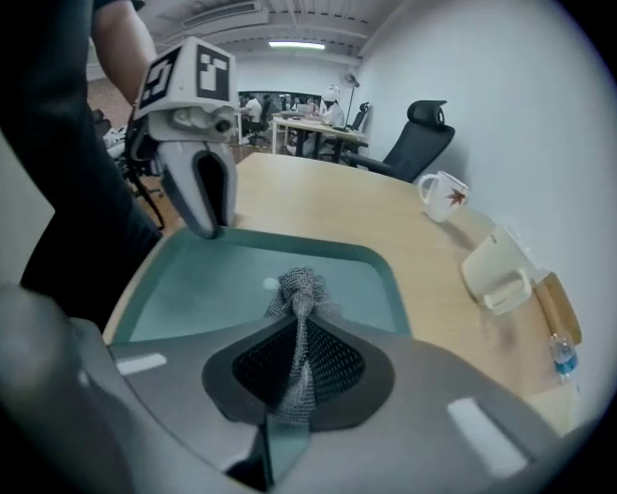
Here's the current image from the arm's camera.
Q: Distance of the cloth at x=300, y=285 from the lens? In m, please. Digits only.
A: 0.119
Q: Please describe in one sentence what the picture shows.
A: A wide-angle view from a gripper shows a piece of grey mesh fabric above a green tray on a wooden table, with a second gripper, mugs and an office in the background.
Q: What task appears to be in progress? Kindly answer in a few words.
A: Handling a grey cloth over a tray.
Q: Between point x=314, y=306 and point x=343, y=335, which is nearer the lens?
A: point x=343, y=335
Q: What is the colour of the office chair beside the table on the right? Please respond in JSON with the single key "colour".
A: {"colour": "black"}
